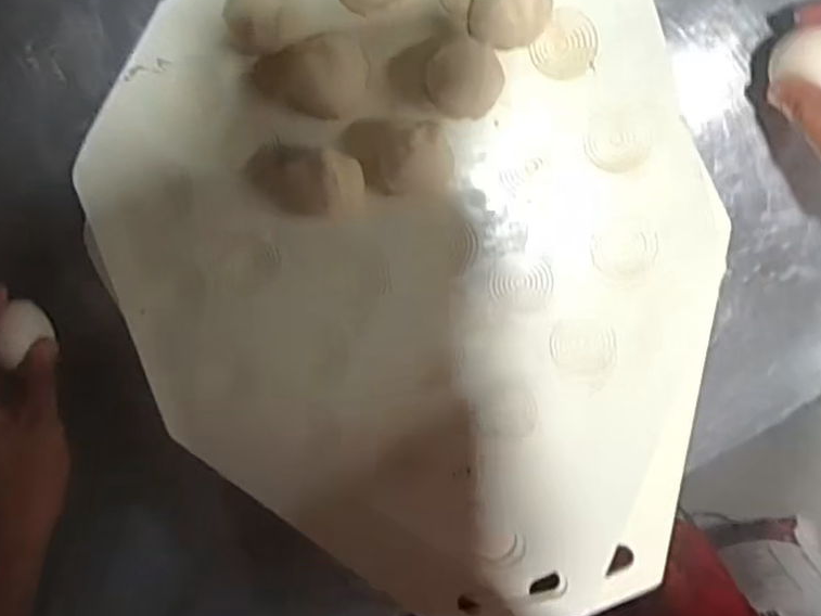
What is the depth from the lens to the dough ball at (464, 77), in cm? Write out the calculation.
Edges: (464, 35), (464, 119)
Actual size across the line of sight ≈ 5.3 cm
Apparent size = 119 - 35 = 84 px
Focal length ≈ 670 px
Depth = focal length × actual size / apparent size = 670 × 5.3 / 84 = 42.3 cm
